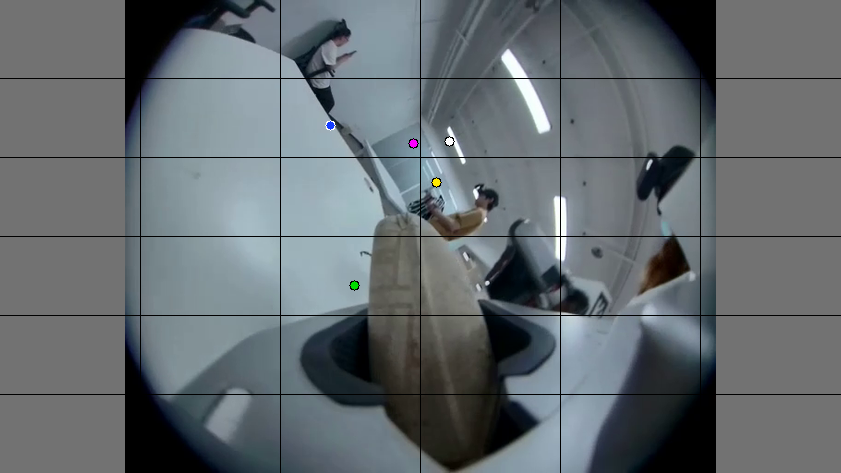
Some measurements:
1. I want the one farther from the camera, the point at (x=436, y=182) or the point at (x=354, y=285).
It would be the point at (x=436, y=182).
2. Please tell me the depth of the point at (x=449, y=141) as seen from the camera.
Looks like 4.39 m.
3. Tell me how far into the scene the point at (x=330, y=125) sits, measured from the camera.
Maybe 0.32 m.
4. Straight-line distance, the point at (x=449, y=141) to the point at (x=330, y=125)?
Approximately 5.14 m.
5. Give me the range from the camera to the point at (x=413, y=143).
I'd estimate 4.27 m.
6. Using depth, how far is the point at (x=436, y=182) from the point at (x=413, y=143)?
About 1.58 m.
